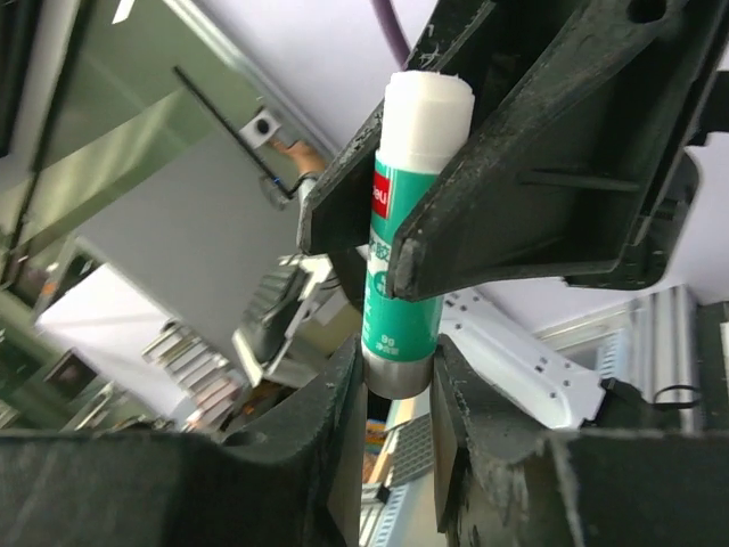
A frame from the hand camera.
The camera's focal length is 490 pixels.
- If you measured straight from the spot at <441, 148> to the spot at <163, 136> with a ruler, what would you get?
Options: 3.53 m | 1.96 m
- 3.53 m
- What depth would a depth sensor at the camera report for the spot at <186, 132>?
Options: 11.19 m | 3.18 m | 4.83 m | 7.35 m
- 3.18 m
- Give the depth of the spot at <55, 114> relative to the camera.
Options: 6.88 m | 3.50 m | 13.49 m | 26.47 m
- 3.50 m
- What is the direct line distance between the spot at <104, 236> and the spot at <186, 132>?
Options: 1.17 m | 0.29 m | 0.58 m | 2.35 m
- 1.17 m
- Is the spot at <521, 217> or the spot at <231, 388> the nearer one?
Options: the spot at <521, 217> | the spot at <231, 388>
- the spot at <521, 217>
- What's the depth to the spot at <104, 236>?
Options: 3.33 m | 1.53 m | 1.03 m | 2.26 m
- 2.26 m
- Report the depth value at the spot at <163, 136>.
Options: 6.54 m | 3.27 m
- 3.27 m
